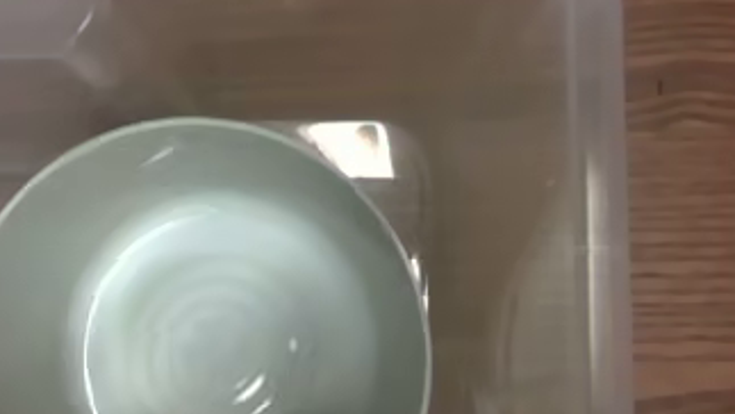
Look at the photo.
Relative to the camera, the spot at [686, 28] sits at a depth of 26.3 centimetres.
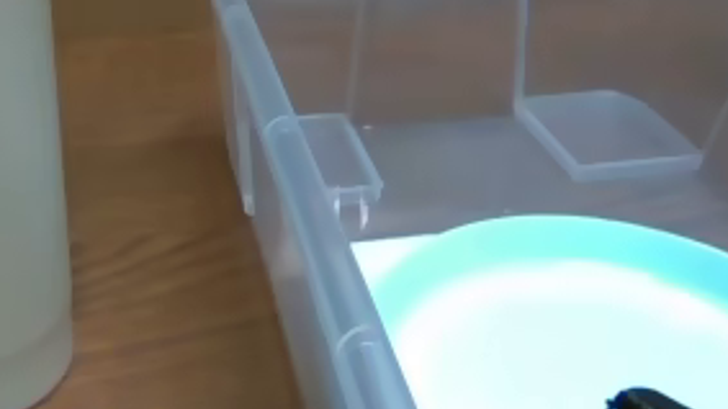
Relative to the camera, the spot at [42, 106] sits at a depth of 24.7 centimetres.
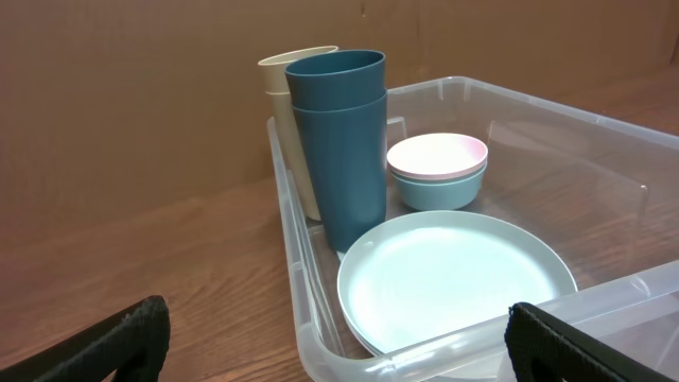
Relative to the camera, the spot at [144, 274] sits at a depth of 42.0 centimetres.
